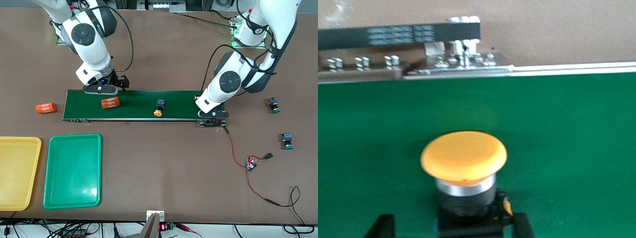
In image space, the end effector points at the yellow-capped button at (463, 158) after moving up.
